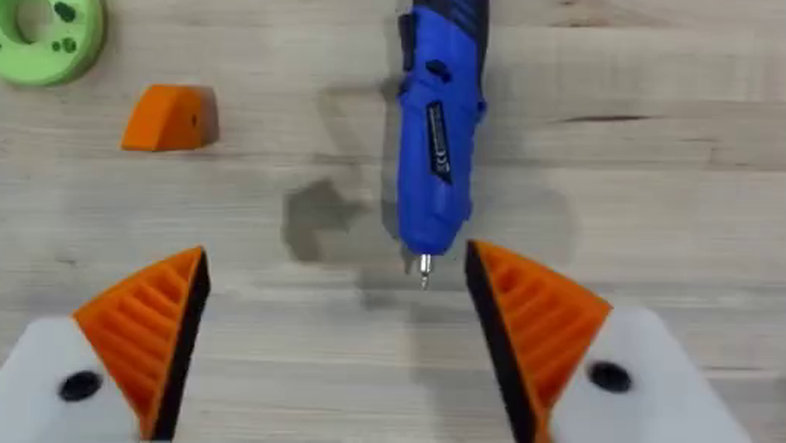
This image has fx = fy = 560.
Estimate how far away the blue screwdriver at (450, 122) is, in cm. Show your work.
Physical size ≈ 4.9 cm
Edge pixels: (402, 122), (480, 122)
Size in the image = 480 − 402 = 78 px
Depth = focal length × physical size / size in the image = 560 × 4.9 / 78 = 35.2 cm
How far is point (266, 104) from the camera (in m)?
0.380
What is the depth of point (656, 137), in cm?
36.9
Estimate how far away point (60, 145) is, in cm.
39.3
